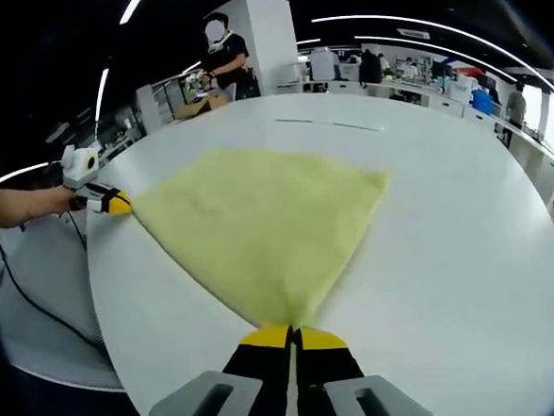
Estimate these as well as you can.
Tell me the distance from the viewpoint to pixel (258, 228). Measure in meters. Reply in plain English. The estimated depth of pixel (258, 228) from the camera is 0.18 meters.
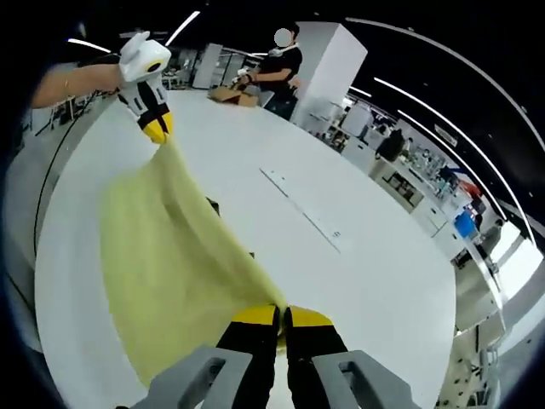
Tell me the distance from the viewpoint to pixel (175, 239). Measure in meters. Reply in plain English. The estimated depth of pixel (175, 239) from the camera is 0.19 meters.
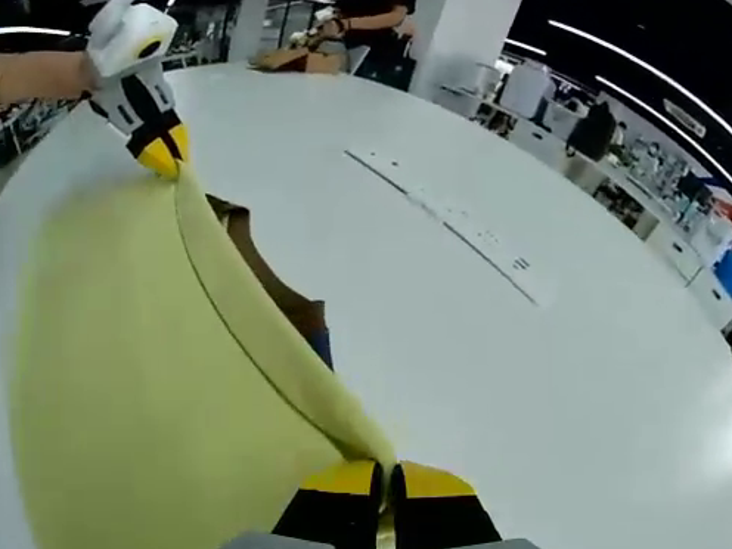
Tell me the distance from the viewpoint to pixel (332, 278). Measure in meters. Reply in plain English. The estimated depth of pixel (332, 278) from the camera is 0.20 meters.
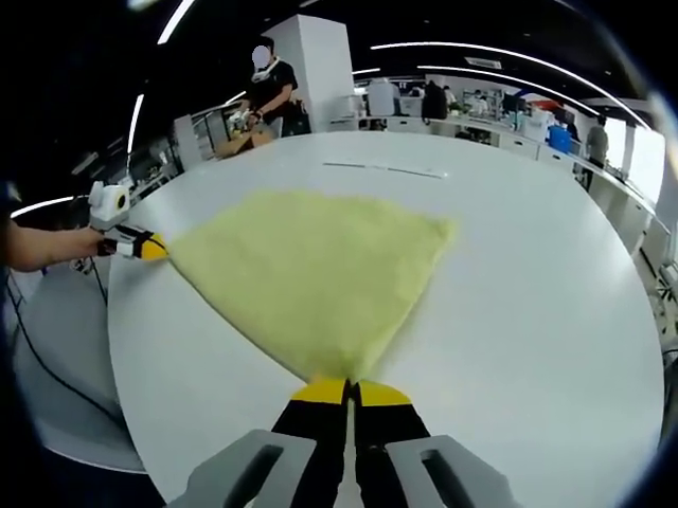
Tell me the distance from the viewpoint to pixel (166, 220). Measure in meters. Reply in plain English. The estimated depth of pixel (166, 220) from the camera is 0.43 meters.
